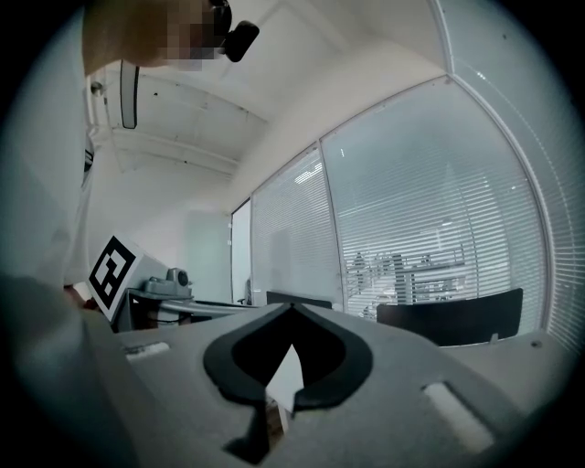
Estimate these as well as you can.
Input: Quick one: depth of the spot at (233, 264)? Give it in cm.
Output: 236.8 cm
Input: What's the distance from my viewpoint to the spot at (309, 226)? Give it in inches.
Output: 43.4 in
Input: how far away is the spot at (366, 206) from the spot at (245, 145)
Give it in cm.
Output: 260.5 cm
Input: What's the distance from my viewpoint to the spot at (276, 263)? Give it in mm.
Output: 1363 mm
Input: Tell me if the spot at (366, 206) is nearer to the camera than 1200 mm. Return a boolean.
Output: true
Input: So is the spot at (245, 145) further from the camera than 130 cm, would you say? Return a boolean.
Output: true
